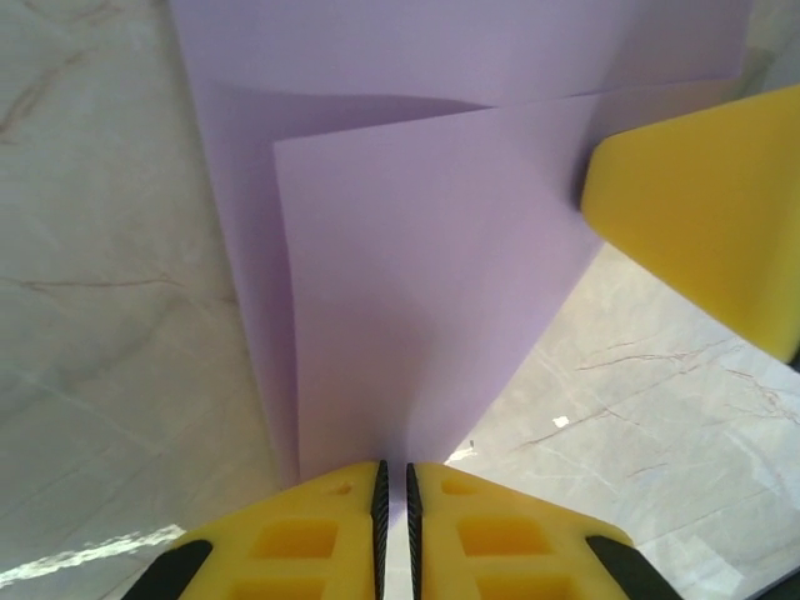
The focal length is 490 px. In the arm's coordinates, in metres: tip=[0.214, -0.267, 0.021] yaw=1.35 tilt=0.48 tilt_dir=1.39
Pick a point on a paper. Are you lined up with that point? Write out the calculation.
Paper: pixel (279, 69)
Going straight down, the gripper lands at: (388, 474)
Gap right in the image ≈ -0.014 m
Gap up in the image ≈ 0.072 m
Image right, in the arm's axes = (cos(yaw), sin(yaw)) = (cos(1.35), sin(1.35)) = (0.219, 0.976)
Image up, in the arm's axes = (-sin(yaw), cos(yaw)) = (-0.976, 0.219)
Move = gap right × image right + gap up × image up = -0.014 × (0.219, 0.976) + 0.072 × (-0.976, 0.219) = (-0.073, 0.002) m
Target = tip + move = (0.214, -0.267) + (-0.073, 0.002) = (0.141, -0.265) m
Length of the move = √((-0.073)² + 0.002²) = 0.073 m
Lined up (within 0.02 m)? 0.073 ≥ 0.02, so no
